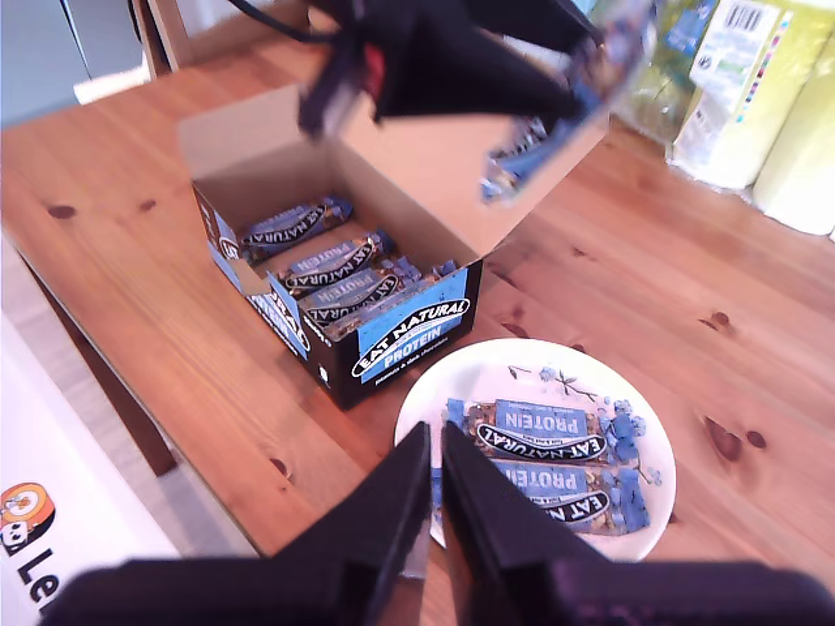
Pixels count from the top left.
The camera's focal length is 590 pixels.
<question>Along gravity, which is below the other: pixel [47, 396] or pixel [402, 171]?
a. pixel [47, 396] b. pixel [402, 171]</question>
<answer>a</answer>
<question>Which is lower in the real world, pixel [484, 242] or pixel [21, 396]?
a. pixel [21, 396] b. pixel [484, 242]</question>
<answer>a</answer>
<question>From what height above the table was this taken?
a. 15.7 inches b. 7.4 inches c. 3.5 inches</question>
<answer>a</answer>
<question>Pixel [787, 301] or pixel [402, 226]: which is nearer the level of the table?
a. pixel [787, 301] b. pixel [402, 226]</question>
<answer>a</answer>
